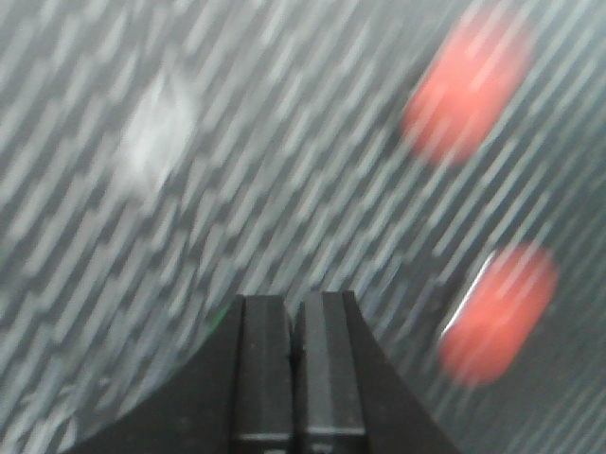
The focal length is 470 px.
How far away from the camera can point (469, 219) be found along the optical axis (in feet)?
0.742

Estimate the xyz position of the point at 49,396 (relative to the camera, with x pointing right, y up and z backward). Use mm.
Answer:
(-104, -82, -200)

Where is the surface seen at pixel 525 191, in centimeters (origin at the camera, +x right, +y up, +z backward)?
(11.5, 0.7, -23.3)

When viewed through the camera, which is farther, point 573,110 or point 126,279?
point 573,110

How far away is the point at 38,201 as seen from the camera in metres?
0.187

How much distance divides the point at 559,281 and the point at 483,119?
0.110m

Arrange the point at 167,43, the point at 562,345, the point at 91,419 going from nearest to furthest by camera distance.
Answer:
the point at 167,43
the point at 91,419
the point at 562,345

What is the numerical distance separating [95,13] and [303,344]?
0.155 m

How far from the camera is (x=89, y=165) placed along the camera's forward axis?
190 mm

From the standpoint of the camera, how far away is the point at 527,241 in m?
0.253

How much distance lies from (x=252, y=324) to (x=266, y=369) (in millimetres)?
15

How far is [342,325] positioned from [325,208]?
4.80 inches

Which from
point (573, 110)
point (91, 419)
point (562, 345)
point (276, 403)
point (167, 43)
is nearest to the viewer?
point (276, 403)

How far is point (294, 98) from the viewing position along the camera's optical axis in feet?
0.655

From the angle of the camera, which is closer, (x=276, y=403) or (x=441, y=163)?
(x=276, y=403)

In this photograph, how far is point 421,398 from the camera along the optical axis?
0.250m

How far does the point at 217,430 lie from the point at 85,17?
169 millimetres

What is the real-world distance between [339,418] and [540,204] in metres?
0.211

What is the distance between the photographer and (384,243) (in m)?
0.224

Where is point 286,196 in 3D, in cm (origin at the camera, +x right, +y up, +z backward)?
(-0.3, 0.4, -20.9)

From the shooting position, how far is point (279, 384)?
8.2 cm

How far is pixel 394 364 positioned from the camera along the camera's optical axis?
0.239 metres
